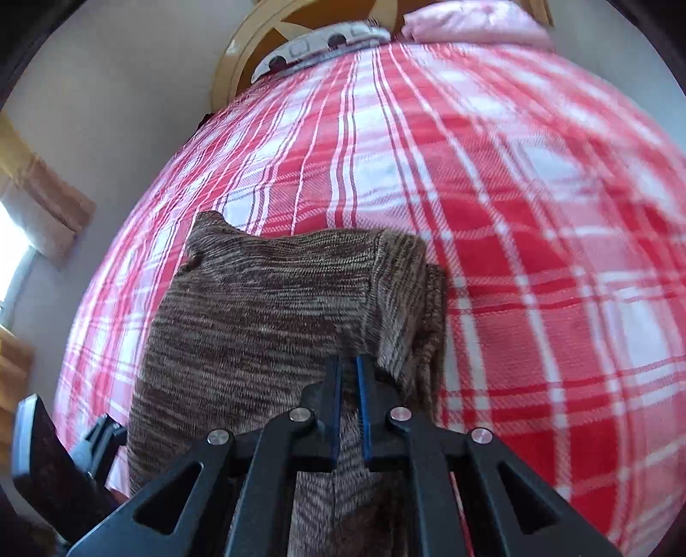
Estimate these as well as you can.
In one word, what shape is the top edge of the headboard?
Curved
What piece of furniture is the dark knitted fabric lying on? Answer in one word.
Bed
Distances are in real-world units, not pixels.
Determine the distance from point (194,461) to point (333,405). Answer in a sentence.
distance from point (194,461) to point (333,405) is roughly 5.0 centimetres
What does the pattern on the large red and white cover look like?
It has a plaid pattern of crossing red and white stripes.
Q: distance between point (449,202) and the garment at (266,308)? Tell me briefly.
Straight-line distance, point (449,202) to the garment at (266,308): 14.8 centimetres.
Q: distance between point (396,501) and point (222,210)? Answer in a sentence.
The Euclidean distance from point (396,501) to point (222,210) measures 32.4 centimetres.
